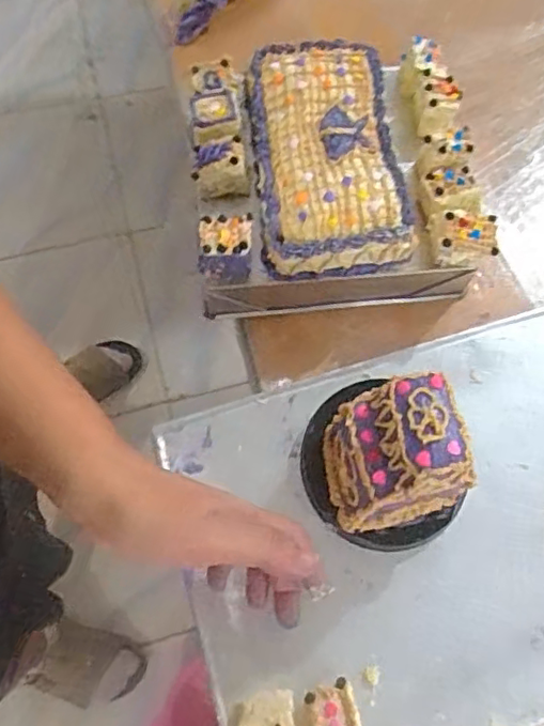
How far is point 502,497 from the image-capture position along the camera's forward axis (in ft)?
1.476

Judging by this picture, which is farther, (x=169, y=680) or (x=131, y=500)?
(x=169, y=680)

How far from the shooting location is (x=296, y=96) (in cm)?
45.7

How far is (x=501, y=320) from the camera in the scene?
19.23 inches

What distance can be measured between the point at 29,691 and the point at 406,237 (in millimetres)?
984

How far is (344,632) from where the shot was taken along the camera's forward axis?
41.8cm

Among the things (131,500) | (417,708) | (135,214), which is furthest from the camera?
(135,214)

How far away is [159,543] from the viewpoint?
31.2 cm

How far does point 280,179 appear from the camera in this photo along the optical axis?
439mm

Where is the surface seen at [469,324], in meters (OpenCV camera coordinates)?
(0.154, -0.030, 0.489)

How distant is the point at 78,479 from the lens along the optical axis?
1.009ft

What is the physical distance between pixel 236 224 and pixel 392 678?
30.8cm

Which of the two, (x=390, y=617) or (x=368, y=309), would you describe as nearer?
(x=390, y=617)

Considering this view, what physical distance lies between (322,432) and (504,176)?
0.281 meters

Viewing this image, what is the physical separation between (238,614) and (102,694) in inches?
29.54

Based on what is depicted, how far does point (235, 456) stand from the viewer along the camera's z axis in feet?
1.501

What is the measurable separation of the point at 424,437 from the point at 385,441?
0.029 metres

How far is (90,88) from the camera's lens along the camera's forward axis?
1.472m

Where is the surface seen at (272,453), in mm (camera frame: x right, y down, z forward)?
(0, 64, 456)

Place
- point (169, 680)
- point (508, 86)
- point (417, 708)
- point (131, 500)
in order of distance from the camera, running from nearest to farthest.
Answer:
point (131, 500) → point (417, 708) → point (508, 86) → point (169, 680)

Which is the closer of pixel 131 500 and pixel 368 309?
pixel 131 500

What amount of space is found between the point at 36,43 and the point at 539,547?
1672mm

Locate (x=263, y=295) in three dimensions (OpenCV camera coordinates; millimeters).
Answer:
(-6, -50, 463)
